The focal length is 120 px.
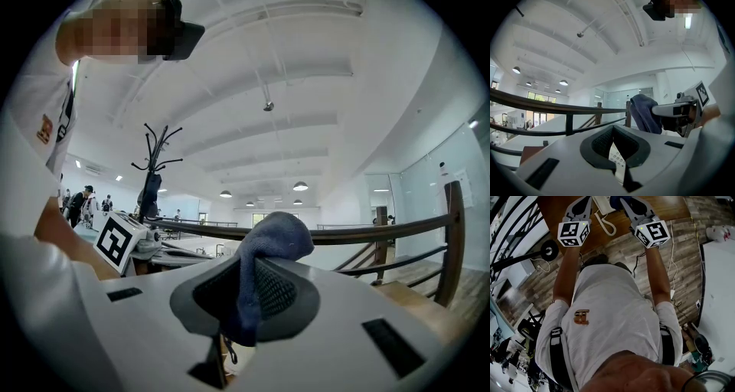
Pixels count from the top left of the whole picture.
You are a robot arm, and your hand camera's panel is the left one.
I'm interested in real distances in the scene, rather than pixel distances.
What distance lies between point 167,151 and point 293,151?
5517 mm

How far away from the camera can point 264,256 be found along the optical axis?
0.331 ft

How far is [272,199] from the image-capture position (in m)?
7.192

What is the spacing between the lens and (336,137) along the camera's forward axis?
339.1 centimetres

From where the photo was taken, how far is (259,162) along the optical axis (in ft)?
17.044

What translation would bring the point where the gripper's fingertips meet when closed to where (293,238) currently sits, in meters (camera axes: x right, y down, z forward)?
(0.053, -0.014, 0.001)

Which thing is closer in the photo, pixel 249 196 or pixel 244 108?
pixel 244 108

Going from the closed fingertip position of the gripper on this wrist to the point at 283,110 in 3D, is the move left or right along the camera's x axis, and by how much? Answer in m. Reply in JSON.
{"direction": "right", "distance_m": 1.137}

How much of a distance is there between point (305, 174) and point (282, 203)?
7.559 ft

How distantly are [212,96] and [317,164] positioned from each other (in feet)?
16.922

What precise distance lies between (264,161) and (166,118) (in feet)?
13.982

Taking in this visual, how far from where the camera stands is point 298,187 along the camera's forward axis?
181.54 inches

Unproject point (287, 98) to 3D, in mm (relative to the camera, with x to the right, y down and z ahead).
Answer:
(1151, -2785, 2549)

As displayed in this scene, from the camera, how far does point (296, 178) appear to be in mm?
5830

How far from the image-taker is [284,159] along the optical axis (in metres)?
4.919

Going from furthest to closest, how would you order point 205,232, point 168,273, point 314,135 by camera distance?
point 314,135
point 205,232
point 168,273

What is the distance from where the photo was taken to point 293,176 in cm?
577.3

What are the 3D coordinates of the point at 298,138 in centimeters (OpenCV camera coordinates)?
(194.1, -226.8, 383.7)

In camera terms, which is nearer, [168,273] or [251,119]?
[168,273]

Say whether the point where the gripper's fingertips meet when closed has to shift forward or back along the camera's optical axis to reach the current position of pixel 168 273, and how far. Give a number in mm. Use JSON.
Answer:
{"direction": "back", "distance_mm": 46}

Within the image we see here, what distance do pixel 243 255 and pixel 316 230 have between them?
0.644 meters

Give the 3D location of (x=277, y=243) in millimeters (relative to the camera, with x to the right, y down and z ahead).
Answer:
(30, 42, 104)

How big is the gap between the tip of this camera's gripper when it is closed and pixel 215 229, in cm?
76.6

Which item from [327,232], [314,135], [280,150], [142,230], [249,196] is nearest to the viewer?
[142,230]

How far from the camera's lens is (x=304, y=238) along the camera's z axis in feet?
0.357

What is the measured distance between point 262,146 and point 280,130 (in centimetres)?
99.6

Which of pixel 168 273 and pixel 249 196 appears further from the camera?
pixel 249 196
